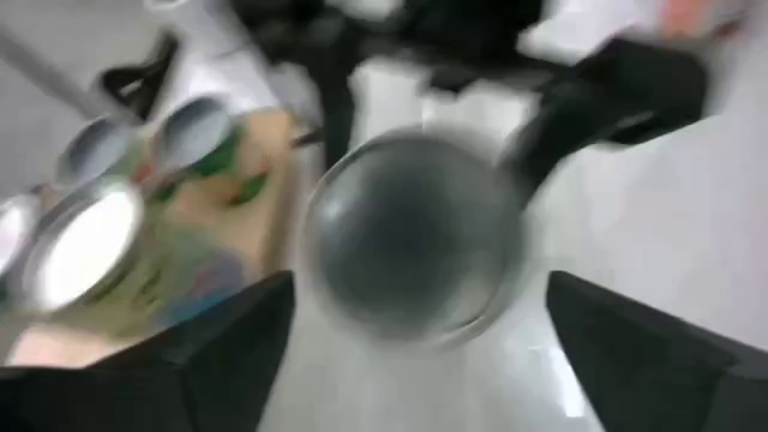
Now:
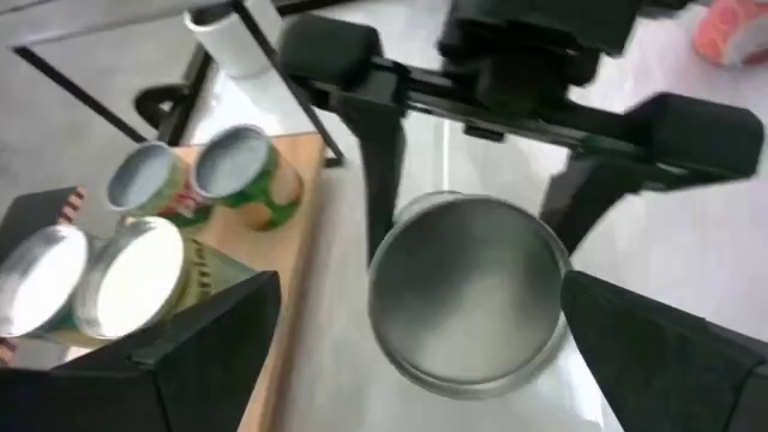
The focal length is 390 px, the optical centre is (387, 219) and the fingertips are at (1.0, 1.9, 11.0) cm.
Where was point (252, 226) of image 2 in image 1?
[218, 201]
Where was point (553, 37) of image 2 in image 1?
out of view
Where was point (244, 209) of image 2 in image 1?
[207, 181]
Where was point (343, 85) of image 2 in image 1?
[292, 21]
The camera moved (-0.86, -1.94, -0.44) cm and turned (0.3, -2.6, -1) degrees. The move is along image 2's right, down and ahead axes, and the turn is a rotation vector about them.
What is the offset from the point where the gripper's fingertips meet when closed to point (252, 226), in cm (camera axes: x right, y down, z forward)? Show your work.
Same point in image 1: (218, 201)
Lens distortion: small
Without the rotation = (218, 201) rotated by (-0.3, 2.6, 1) degrees = (239, 201)
Shift in y = 201 - 226 = -25 px
Pixels from centre = 201 - 219 = -18 px
Depth = (focal length * move down - pixels from centre * move ahead) / shift = (390 * (-1.94) - (-18) * (-0.44)) / (-25) = (-756.6 - 7.92) / (-25) = -764.52 / (-25) = 30.6 cm
Right of the camera = (x - centre x) * depth / focal length = (252 - 387) * 30.6 / 390 = -10.6 cm
Down from the camera = (y - centre y) * depth / focal length = (226 - 219) * 30.6 / 390 = 0.5 cm
From the fingertips = (right, down, depth) - fingertips = (-10.6, 0.5, 30.6) - (1.0, 1.9, 11.0) = (-11.6, -1.4, 19.6) cm
Would the fingertips close on that exact spot? no
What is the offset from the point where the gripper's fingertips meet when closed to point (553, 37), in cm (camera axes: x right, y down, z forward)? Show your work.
Same point in image 1: out of view, so can't triangulate
Estimated depth ~ 13.3 cm
Right of the camera = (x - centre x) * depth / focal length = (553 - 387) * 13.3 / 390 = 5.7 cm
Down from the camera = (y - centre y) * depth / focal length = (37 - 219) * 13.3 / 390 = -6.2 cm
From the fingertips = (right, down, depth) - fingertips = (5.7, -6.2, 13.3) - (1.0, 1.9, 11.0) = (4.7, -8.1, 2.3) cm
Would the fingertips close on that exact spot? no
